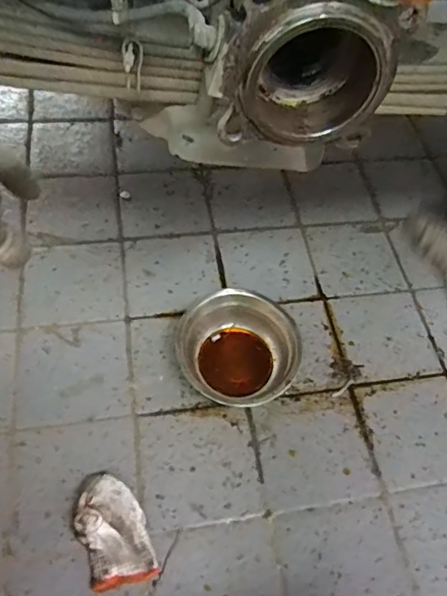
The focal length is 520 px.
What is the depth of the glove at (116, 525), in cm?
59.8
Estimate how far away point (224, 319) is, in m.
0.698
